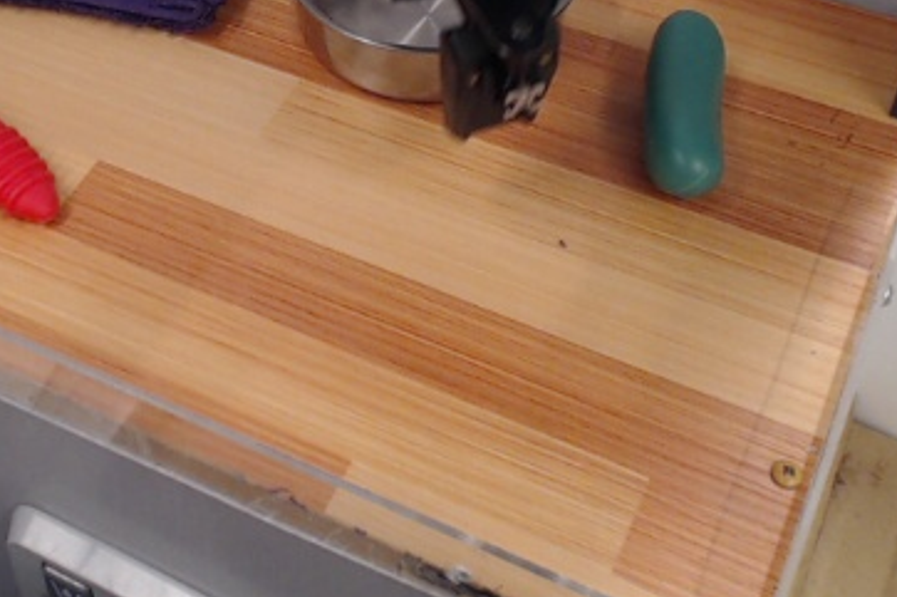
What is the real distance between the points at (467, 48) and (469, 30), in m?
0.005
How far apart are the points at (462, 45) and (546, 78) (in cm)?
2.8
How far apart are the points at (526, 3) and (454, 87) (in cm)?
3.5
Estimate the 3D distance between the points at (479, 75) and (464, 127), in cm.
3.0
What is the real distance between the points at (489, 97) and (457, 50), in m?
0.035
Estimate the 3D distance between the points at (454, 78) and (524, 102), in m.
0.019
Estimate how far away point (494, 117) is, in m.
0.429
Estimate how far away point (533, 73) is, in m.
0.386
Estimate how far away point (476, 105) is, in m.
0.421
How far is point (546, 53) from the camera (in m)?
0.392
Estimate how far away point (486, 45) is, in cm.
38.7
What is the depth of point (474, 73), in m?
0.391
